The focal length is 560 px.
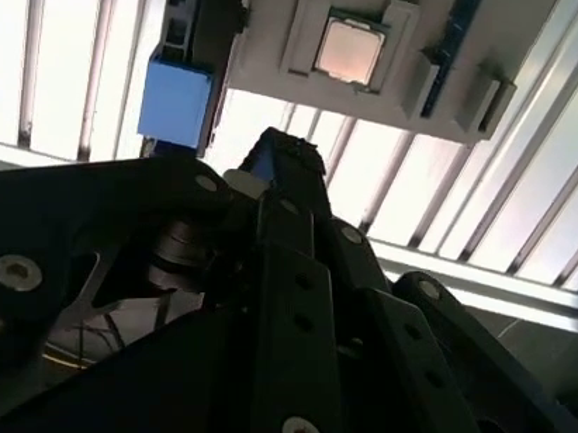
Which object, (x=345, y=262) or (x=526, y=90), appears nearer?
(x=345, y=262)

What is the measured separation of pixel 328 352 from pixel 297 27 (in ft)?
0.839

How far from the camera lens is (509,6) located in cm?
31.3

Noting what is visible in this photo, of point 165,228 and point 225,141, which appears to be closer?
point 165,228

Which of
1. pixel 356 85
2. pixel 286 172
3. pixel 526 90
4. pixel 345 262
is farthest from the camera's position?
pixel 526 90

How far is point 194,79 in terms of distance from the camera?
6.82 inches

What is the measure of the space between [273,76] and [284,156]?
7.53 inches

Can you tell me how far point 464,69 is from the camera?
1.084ft

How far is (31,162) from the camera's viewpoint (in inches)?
14.36

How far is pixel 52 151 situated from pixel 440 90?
0.248m

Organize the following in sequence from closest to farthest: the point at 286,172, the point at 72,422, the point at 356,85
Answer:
the point at 72,422 < the point at 286,172 < the point at 356,85

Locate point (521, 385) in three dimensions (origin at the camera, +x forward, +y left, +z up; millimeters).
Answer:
(104, -41, -30)

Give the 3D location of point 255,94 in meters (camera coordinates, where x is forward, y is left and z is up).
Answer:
(0.343, 0.021, 0.075)

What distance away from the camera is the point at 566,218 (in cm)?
40.4

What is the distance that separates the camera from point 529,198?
0.394m

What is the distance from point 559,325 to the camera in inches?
18.09

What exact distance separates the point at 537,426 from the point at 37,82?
332 millimetres

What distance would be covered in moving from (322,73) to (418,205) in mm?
123

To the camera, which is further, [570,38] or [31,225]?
[570,38]

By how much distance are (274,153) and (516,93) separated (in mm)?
255

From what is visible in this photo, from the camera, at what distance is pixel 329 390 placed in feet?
0.247

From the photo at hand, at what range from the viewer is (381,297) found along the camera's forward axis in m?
0.102

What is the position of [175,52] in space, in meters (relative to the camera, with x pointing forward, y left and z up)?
(0.172, 0.036, 0.052)
